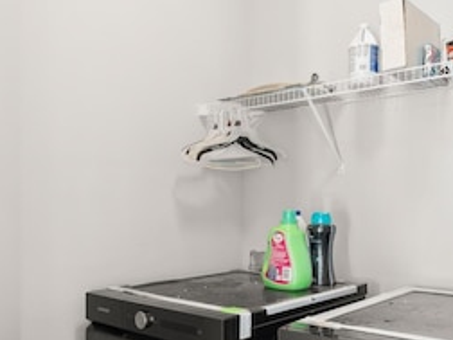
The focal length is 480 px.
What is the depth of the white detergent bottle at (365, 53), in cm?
178.9
